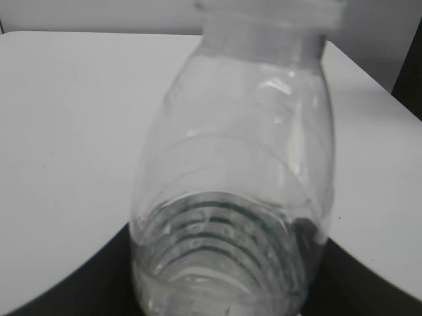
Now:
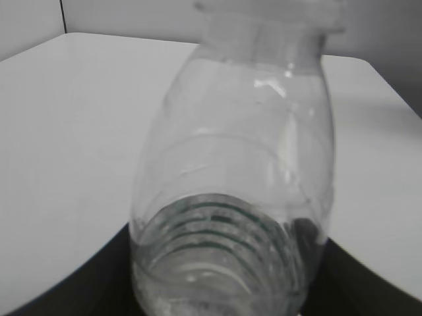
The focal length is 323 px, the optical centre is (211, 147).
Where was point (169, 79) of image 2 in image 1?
[146, 81]
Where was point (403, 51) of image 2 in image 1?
[364, 26]
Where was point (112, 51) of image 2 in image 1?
[70, 51]
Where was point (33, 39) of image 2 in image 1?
out of view
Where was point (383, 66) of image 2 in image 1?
[346, 43]
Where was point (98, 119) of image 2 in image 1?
[87, 141]
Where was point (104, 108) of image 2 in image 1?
[88, 126]
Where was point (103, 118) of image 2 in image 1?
[92, 140]
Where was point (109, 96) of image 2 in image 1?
[88, 110]
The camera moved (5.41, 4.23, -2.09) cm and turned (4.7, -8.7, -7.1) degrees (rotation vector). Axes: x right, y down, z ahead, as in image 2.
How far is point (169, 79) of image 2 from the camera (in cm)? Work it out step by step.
Same point in image 1: (146, 81)
Lens distortion: small
With the camera's turn undone = (146, 81) rotated by (-4.7, 8.7, 7.1) degrees = (203, 105)
Disparity in x = 203 − 169 = 34 px
Pixels from centre = 203 − 211 = -8 px
Depth = (focal length × move right − pixels from centre × move ahead) ÷ disparity = (323 × 5.41 − (-8) × (-2.09)) ÷ 34 = (1747.43 − 16.72) ÷ 34 = 1730.71 ÷ 34 = 50.9 cm
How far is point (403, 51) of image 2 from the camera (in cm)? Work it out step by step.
Same point in image 1: (364, 26)
Lens distortion: small
With the camera's turn undone = (364, 26) rotated by (-4.7, 8.7, 7.1) degrees = (438, 70)
Disparity in x = 438 − 403 = 35 px
Pixels from centre = 438 − 211 = 227 px
Depth = (focal length × move right − pixels from centre × move ahead) ÷ disparity = (323 × 5.41 − 227 × (-2.09)) ÷ 35 = (1747.43 − (-474.43)) ÷ 35 = 2221.86 ÷ 35 = 63.5 cm
